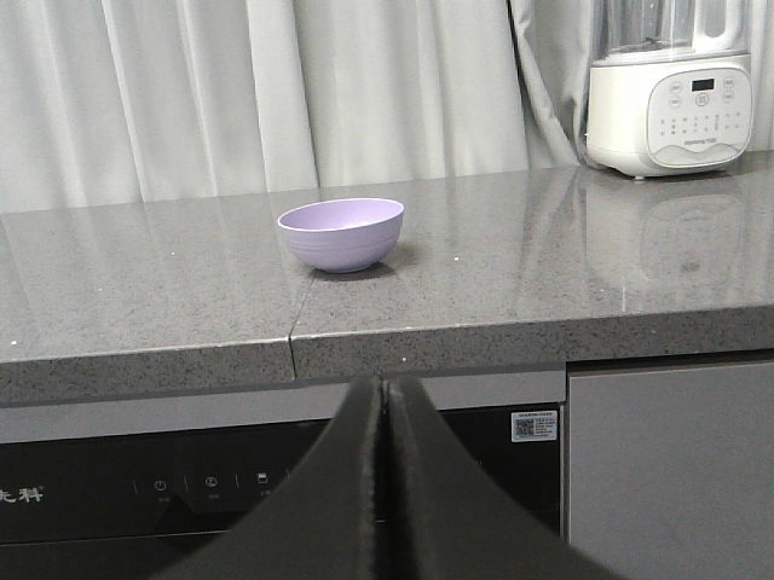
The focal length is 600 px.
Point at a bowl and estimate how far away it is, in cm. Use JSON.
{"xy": [340, 236], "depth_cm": 57.4}
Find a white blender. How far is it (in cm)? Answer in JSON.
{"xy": [670, 90], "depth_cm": 82.3}
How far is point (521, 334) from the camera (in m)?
0.481
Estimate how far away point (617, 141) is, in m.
0.897
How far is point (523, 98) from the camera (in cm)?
105.7
